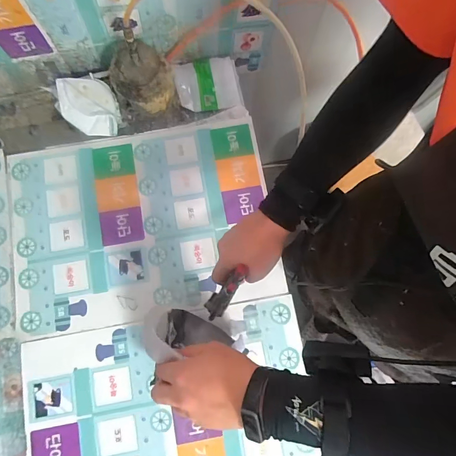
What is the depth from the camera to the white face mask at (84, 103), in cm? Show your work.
Edges: (58, 107), (118, 107)
Physical span parallel to the image plane: about 12.8 cm
Span in pixels = 118 - 58 = 60 px
Focal length: about 330 px
Depth = focal length * physical span / span in pixels = 330 * 12.8 / 60 = 70.4 cm
